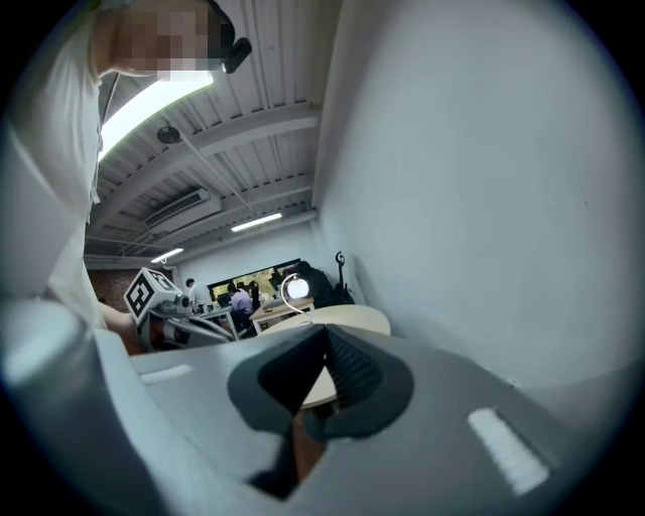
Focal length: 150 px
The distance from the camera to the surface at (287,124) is 1.32 m.
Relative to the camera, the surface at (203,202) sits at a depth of 2.16 m.
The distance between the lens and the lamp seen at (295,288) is 0.96 m.
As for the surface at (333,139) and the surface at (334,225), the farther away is the surface at (334,225).
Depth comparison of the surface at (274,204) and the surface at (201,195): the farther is the surface at (274,204).
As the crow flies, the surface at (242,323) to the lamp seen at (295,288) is 2.70 m.
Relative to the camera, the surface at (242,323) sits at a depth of 2.80 m.
